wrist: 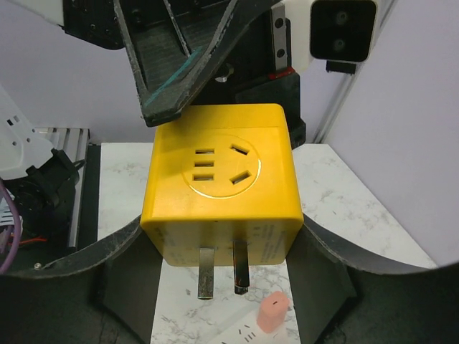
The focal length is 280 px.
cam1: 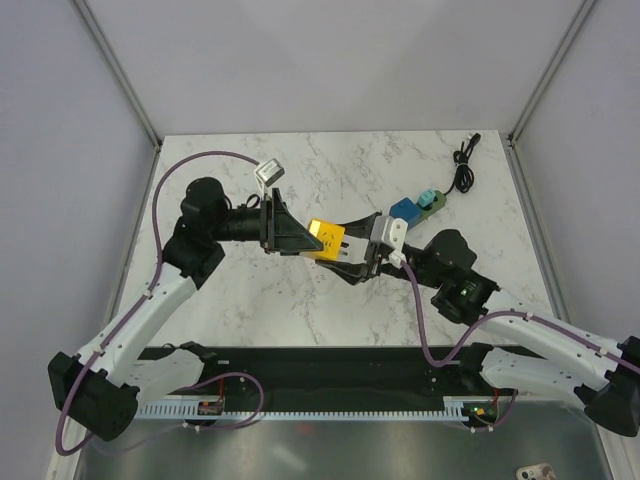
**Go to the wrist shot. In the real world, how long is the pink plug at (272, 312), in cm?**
6.0 cm

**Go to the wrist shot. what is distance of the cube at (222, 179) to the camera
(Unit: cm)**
10.6 cm

